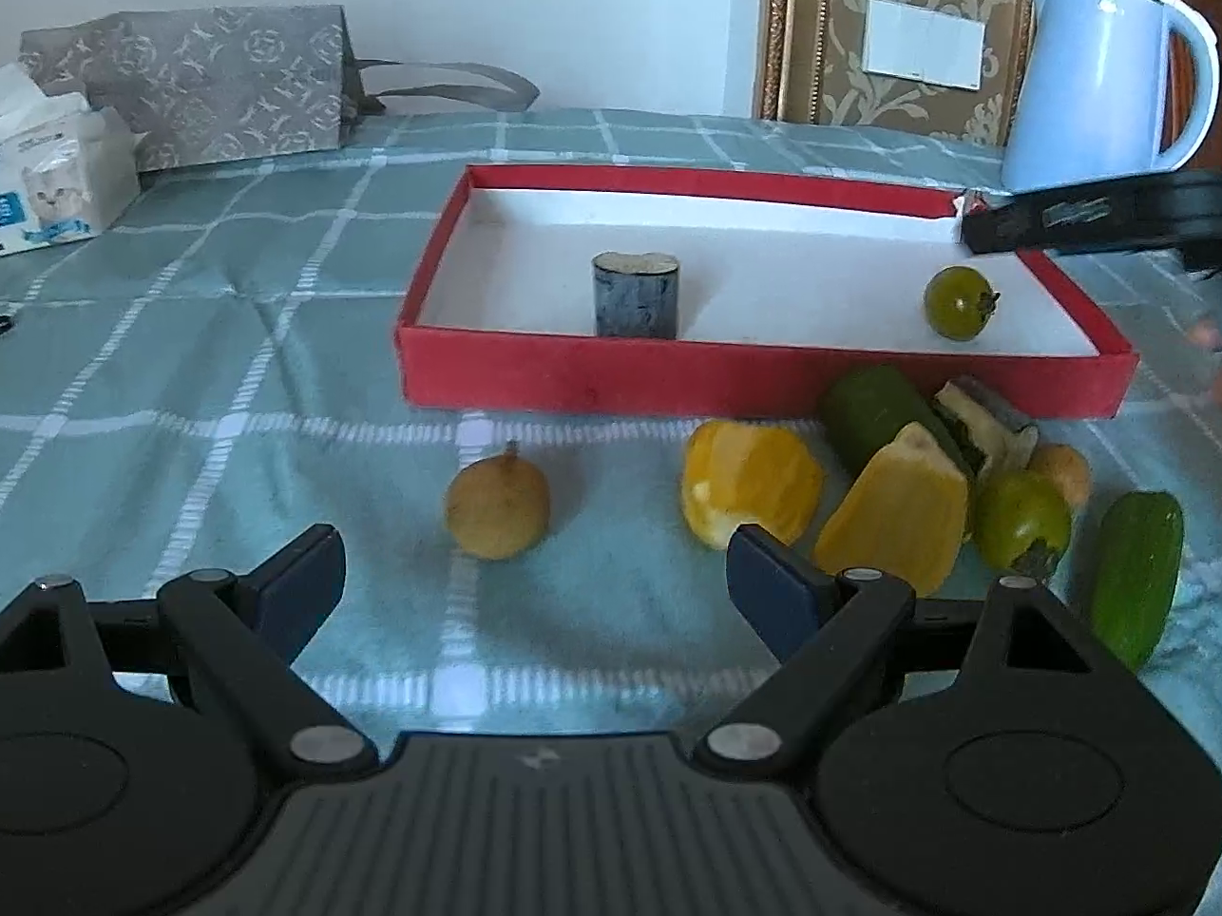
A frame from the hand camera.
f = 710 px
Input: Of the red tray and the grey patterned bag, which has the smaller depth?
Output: The red tray.
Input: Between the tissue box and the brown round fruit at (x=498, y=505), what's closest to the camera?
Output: The brown round fruit.
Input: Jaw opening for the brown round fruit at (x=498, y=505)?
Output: About 1.2 inches.
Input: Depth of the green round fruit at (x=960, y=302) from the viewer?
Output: About 11.3 inches.
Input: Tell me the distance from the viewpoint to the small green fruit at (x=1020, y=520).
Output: About 6.8 inches.
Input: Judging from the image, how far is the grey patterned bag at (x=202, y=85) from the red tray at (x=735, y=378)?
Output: About 18.3 inches.
